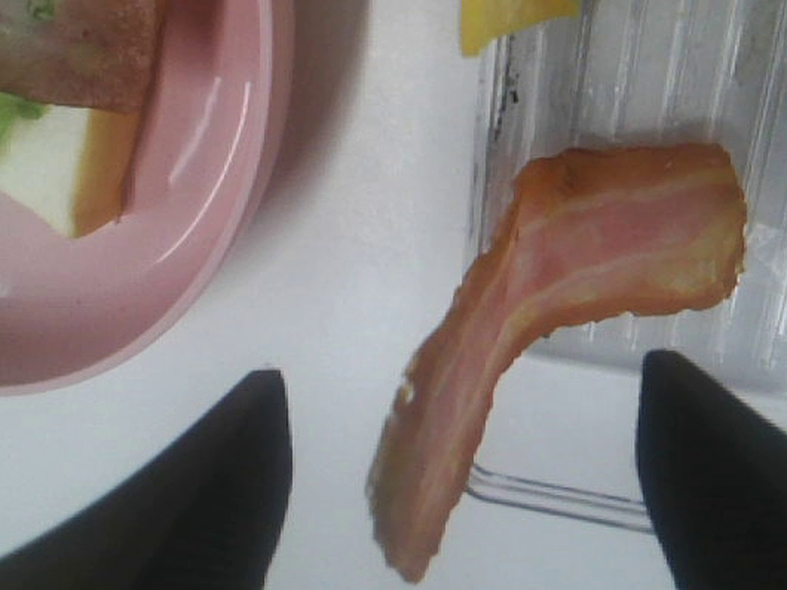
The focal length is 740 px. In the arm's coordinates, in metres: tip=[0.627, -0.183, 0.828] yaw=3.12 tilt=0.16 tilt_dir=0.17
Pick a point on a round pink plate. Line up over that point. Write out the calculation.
Round pink plate: pixel (66, 308)
Going straight down, the gripper lands at: (451, 414)
Gap right in the image ≈ -0.122 m
Gap up in the image ≈ -0.033 m, after correcting for the viewing angle (in raw pixels, the point is above the landing spot)
Image right, in the arm's axes = (cos(yaw), sin(yaw)) = (cos(3.12), sin(3.12)) = (-1.000, 0.022)
Image up, in the arm's axes = (-sin(yaw), cos(yaw)) = (-0.022, -1.000)
Move = gap right * image right + gap up * image up = -0.122 * (-1.000, 0.022) + (-0.033) * (-0.022, -1.000) = (0.123, 0.030) m
Goal = tip + move = (0.627, -0.183) + (0.123, 0.030) = (0.750, -0.153) m
Length of the move = sqrt(0.123^2 + 0.030^2) = 0.127 m
Lined up to begin with (within 0.02 m)? 0.127 >= 0.02, so no
